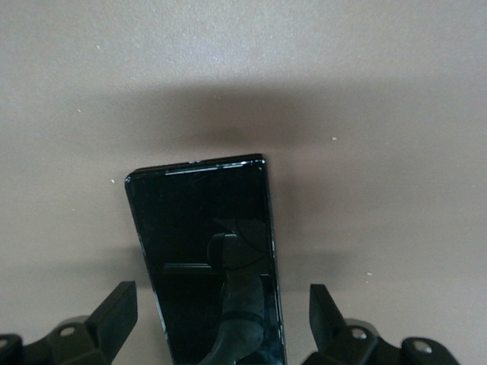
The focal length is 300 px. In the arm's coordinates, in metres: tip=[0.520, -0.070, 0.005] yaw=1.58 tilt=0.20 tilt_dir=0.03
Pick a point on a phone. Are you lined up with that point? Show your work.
Phone: pixel (202, 213)
Going straight down, the gripper lands at: (226, 289)
Error right in the picture ≈ -0.011 m
Error up in the picture ≈ 0.046 m
Picture right, in the arm's axes = (cos(yaw), sin(yaw)) = (cos(1.58), sin(1.58)) = (-0.009, 1.000)
Picture up, in the arm's axes = (-sin(yaw), cos(yaw)) = (-1.000, -0.009)
Move = error right * picture right + error up * picture up = -0.011 * (-0.009, 1.000) + 0.046 * (-1.000, -0.009) = (-0.046, -0.011) m
New position = tip + move = (0.520, -0.070) + (-0.046, -0.011) = (0.474, -0.081) m
Distance to move = sqrt((-0.046)^2 + (-0.011)^2) = 0.047 m
Lined up (within 0.02 m)? 0.047 >= 0.02, so no
